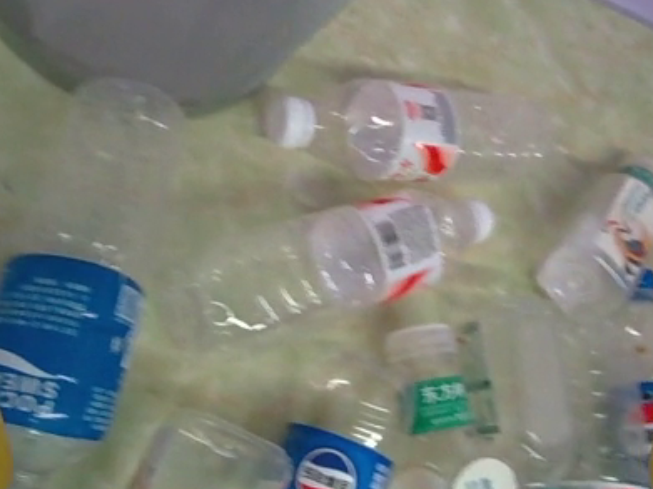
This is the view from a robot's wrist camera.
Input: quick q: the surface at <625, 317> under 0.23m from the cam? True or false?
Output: false
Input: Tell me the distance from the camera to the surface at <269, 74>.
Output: In this image, the depth of the surface at <269, 74> is roughly 0.36m.
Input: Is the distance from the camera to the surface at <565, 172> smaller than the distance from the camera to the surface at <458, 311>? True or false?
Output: false
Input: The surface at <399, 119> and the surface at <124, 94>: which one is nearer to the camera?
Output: Between the surface at <399, 119> and the surface at <124, 94>, the lens is nearest to the surface at <124, 94>.
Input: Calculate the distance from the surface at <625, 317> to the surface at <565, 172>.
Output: A string stretched from the surface at <625, 317> to the surface at <565, 172> would measure 0.13m.
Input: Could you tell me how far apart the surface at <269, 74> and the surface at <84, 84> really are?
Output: The 3D distance between the surface at <269, 74> and the surface at <84, 84> comes to 0.10m.
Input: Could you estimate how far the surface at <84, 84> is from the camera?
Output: The surface at <84, 84> is at a depth of 0.34m.
